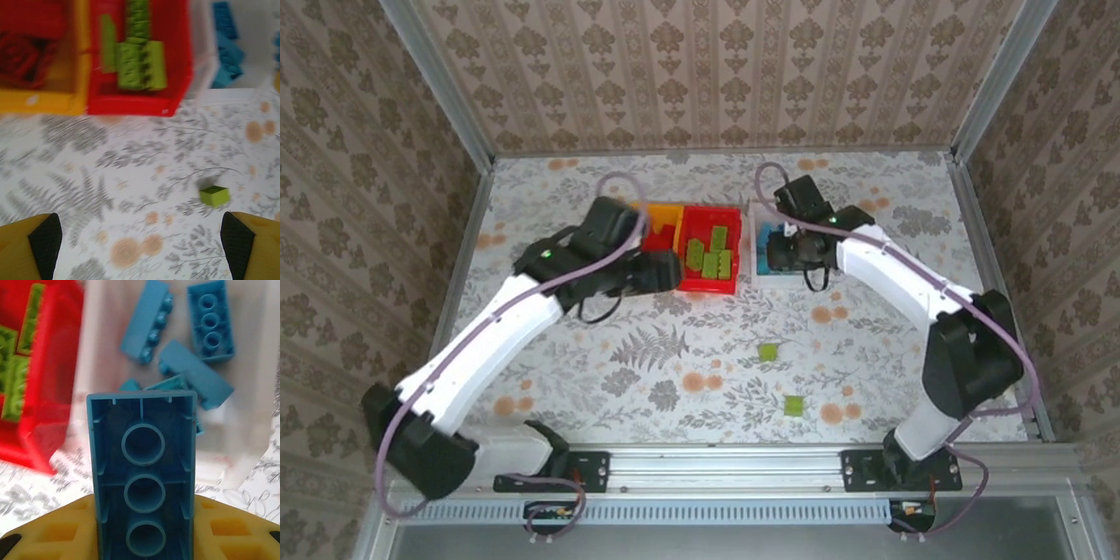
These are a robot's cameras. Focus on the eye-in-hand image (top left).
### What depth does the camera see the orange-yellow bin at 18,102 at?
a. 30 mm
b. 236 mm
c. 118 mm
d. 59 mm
b. 236 mm

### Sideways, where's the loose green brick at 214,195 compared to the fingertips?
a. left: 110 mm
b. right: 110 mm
b. right: 110 mm

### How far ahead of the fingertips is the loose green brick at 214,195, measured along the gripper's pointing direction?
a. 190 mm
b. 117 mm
a. 190 mm

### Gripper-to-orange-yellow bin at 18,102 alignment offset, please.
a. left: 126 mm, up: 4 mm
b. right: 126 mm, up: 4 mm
a. left: 126 mm, up: 4 mm

